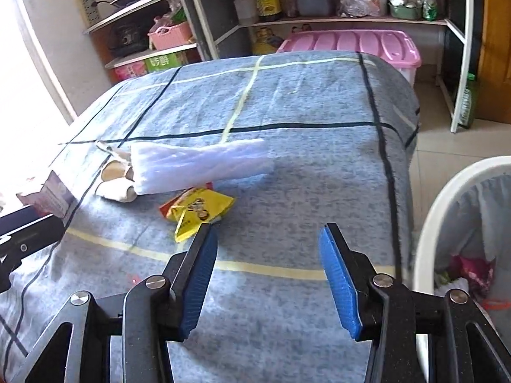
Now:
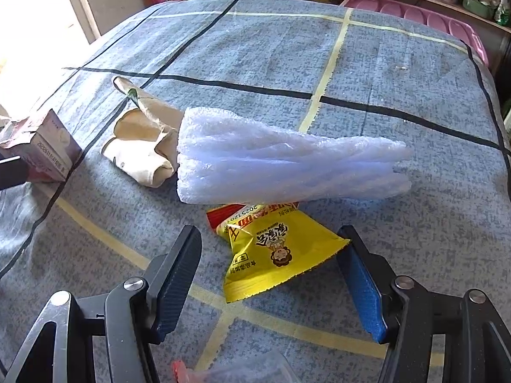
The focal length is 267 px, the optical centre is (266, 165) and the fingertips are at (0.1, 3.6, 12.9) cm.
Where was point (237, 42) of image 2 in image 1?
[178, 105]
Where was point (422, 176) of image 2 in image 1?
[293, 159]
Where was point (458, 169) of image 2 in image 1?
[324, 147]
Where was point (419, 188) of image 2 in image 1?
[291, 167]
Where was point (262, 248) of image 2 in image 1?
[192, 212]
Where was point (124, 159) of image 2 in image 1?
[108, 191]
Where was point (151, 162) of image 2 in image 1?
[125, 186]
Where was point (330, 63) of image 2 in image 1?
[239, 104]
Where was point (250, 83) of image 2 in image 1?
[186, 132]
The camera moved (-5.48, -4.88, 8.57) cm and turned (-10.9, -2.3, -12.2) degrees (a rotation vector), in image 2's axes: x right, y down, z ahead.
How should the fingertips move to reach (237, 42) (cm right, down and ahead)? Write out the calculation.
Same point in image 1: (178, 105)
Lens distortion: too large to triangulate
Depth by eye ≈ 26.6 cm
Right of the camera ≈ -3.0 cm
Down from the camera ≈ -13.2 cm
From the fingertips = (right, down, depth) − fingertips = (-3.0, -13.2, 26.6) − (0.1, 3.6, 12.9) = (-3.1, -16.8, 13.7) cm
Would closing now pinch that exact spot? no
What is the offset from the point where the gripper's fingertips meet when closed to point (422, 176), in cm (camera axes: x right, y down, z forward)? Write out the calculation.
Same point in image 1: (293, 159)
Lens distortion: too large to triangulate
Depth by eye ≈ 14.0 cm
Right of the camera ≈ 9.4 cm
Down from the camera ≈ 0.7 cm
From the fingertips = (right, down, depth) − fingertips = (9.4, 0.7, 14.0) − (0.1, 3.6, 12.9) = (9.3, -2.9, 1.1) cm
Would closing now pinch that exact spot? no
